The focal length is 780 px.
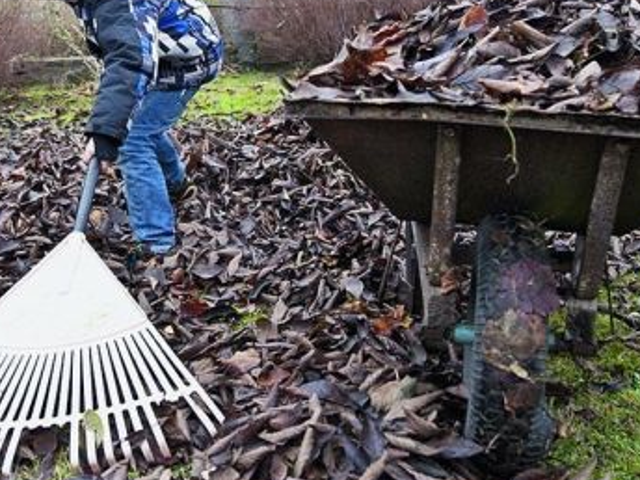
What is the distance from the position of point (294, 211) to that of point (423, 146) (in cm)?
204

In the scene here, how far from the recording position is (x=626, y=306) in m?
3.17

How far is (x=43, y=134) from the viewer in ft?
19.7

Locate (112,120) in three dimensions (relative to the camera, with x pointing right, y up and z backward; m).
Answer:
(-0.74, 0.43, -2.74)

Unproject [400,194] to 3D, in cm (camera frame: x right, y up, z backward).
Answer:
(25, 14, -236)

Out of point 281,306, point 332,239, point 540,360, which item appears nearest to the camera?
point 540,360

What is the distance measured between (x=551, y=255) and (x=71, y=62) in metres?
7.95

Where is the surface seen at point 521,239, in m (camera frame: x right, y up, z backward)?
(0.55, 0.01, -2.15)

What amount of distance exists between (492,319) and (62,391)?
1211 mm

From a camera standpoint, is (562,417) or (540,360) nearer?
(540,360)

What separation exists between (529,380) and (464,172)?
572 mm

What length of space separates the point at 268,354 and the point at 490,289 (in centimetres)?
91

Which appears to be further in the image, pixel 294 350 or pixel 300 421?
pixel 294 350

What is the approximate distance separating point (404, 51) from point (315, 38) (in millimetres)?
7097

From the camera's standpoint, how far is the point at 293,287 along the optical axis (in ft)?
10.5

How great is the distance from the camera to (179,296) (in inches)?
123

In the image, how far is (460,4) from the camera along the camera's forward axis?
8.79 feet

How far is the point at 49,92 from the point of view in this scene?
866 cm

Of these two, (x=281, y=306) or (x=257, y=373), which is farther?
(x=281, y=306)

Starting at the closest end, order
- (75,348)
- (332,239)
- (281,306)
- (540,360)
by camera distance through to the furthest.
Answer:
(540,360), (75,348), (281,306), (332,239)

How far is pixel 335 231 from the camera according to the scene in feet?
12.6

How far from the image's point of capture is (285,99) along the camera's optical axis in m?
2.05

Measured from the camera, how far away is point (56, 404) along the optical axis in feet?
7.83
